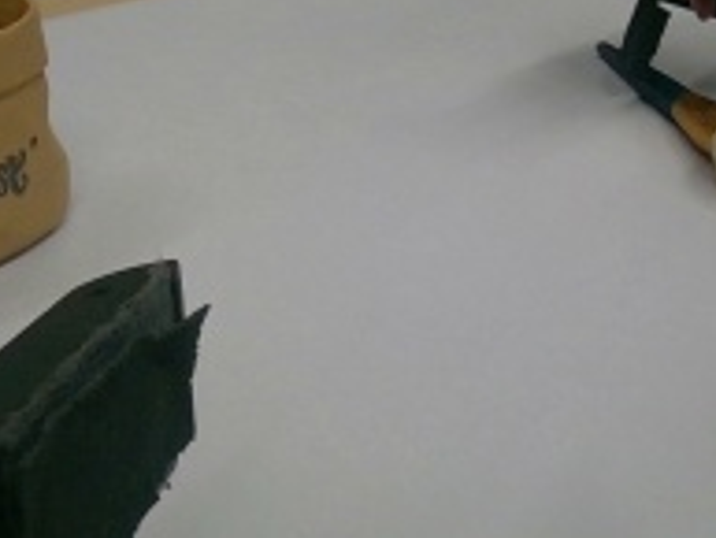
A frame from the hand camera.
Depth estimate for the surface at (543, 358), please. -> 10.1 inches, roughly.
Where along the depth axis is the surface at (124, 146), counting from the camera? -> Approximately 13.9 inches.
I need the actual distance from the surface at (543, 358) to the surface at (558, 506), not the on-screen one. -> 2.3 inches or so.
Which is nearer to the camera, would you say: the surface at (376, 46) or the surface at (558, 506)? -> The surface at (558, 506) is in front.
I'd like to know which is nearer the camera: the surface at (714, 517) or the surface at (124, 409). -> Pretty sure it's the surface at (124, 409).
